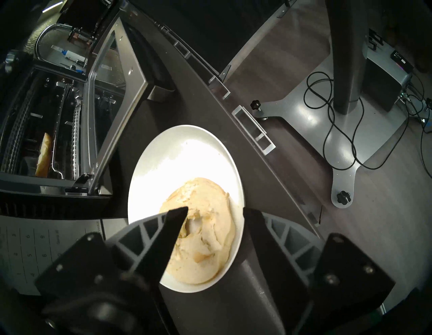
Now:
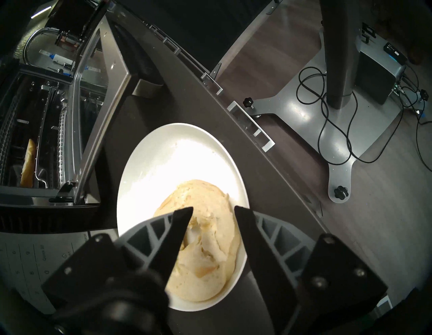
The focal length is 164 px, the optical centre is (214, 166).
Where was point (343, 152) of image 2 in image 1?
[348, 157]
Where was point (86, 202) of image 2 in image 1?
[100, 193]
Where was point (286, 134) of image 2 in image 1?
[292, 137]
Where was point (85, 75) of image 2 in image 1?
[99, 73]
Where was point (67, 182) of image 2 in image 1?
[83, 174]
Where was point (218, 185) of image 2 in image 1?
[220, 182]
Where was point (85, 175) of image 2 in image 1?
[101, 169]
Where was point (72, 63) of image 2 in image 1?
[84, 60]
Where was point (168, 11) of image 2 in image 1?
[180, 12]
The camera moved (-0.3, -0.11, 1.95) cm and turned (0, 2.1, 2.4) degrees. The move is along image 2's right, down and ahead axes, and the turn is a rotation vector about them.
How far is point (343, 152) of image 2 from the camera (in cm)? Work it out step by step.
Same point in image 1: (348, 157)
Lens distortion: too large to triangulate
Estimated depth ~ 69.9 cm
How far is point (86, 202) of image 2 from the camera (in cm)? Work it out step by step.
Same point in image 1: (100, 193)
Lens distortion: too large to triangulate
Estimated depth ~ 20.3 cm
